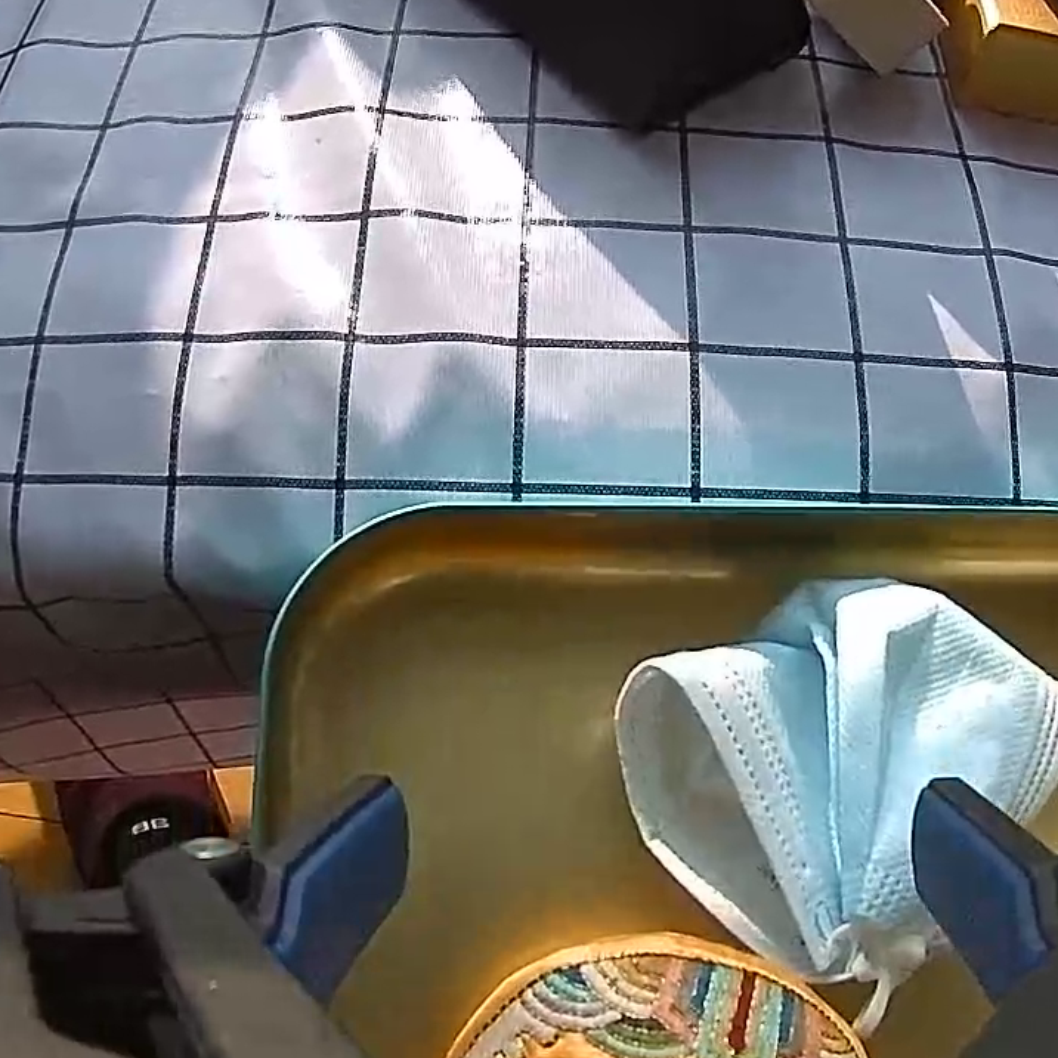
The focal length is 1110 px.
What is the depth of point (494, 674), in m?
0.232
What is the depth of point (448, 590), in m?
0.235
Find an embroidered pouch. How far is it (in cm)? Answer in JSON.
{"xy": [659, 1033], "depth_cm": 17.4}
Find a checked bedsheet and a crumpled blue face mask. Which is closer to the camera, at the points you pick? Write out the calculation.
Checked bedsheet: at (53, 147), depth ≈ 25.2 cm
Crumpled blue face mask: at (851, 738), depth ≈ 20.9 cm
Depths: 20.9 < 25.2
Answer: crumpled blue face mask
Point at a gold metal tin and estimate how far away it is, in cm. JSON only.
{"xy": [497, 619], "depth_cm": 23.6}
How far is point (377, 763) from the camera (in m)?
0.222
